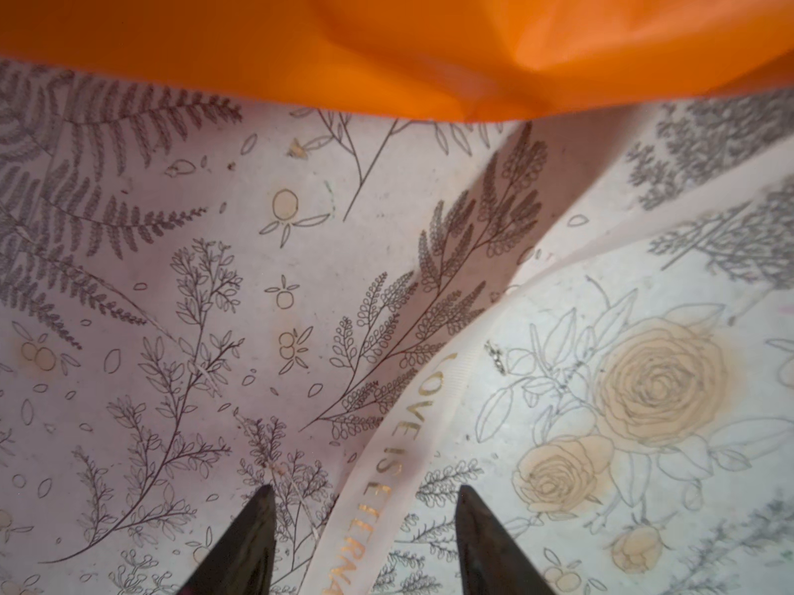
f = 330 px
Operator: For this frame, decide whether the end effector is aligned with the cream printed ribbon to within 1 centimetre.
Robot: no
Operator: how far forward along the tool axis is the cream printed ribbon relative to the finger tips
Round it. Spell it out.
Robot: two centimetres
